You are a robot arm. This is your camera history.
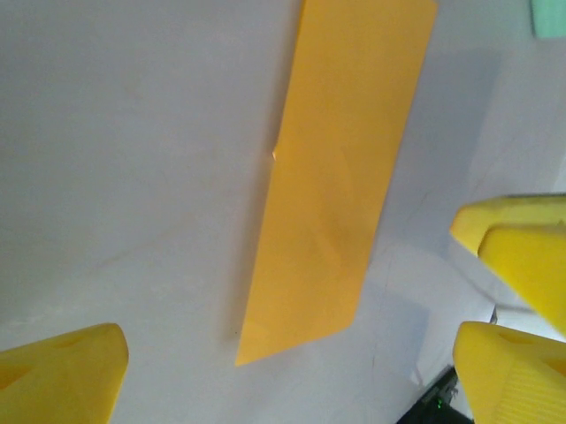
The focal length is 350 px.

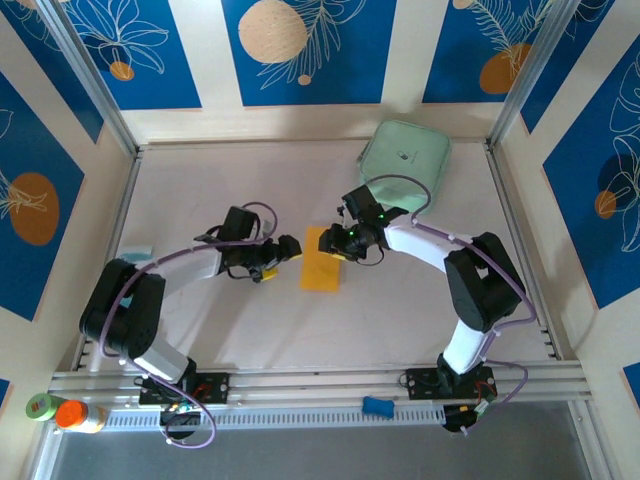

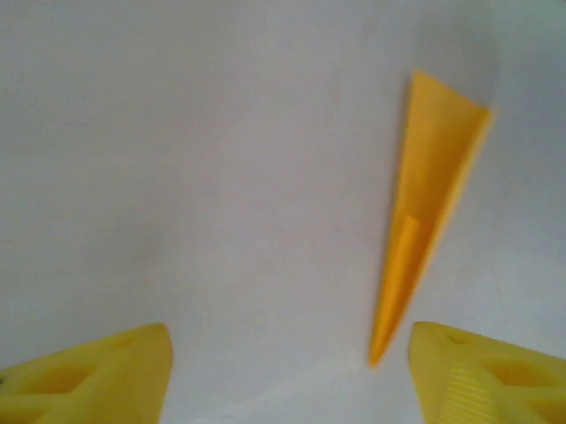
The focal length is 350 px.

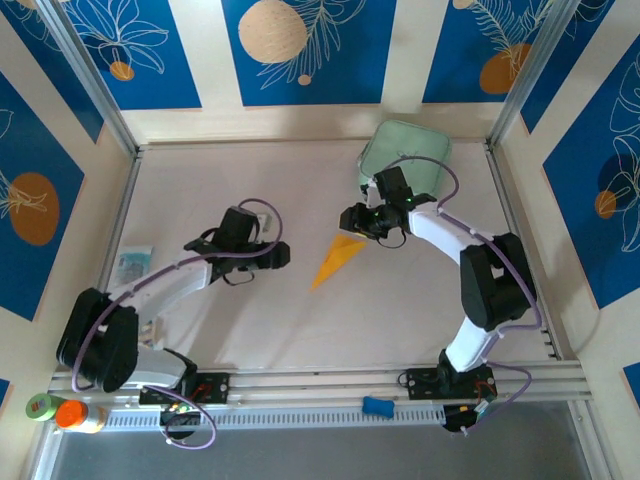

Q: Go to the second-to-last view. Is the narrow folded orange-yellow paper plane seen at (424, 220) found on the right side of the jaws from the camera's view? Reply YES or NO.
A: YES
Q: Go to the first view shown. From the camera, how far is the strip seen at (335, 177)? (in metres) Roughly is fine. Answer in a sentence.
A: The camera depth at the strip seen at (335, 177) is 0.18 metres.
